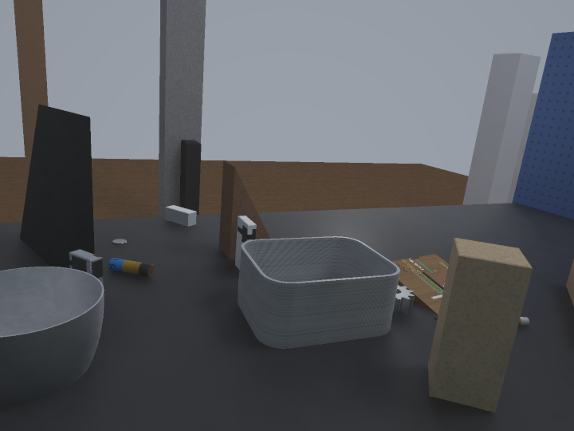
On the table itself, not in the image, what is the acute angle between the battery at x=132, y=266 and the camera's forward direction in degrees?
79
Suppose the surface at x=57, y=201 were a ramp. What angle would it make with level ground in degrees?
79
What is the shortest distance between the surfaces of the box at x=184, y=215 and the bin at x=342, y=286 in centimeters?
24.2
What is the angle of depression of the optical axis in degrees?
16
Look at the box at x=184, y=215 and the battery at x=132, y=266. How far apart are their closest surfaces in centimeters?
17.9
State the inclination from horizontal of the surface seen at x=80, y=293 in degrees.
85
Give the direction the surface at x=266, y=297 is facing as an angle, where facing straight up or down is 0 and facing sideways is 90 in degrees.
90
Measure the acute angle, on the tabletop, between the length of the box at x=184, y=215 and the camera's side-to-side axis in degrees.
31
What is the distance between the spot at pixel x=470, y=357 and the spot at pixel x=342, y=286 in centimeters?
11.7
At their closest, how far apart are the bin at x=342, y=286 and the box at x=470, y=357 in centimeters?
5.4
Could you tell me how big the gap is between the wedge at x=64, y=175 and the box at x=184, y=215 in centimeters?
17.2
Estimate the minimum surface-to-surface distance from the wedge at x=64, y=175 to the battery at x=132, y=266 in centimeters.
1.4
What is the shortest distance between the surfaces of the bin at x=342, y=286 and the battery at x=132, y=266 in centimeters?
11.1
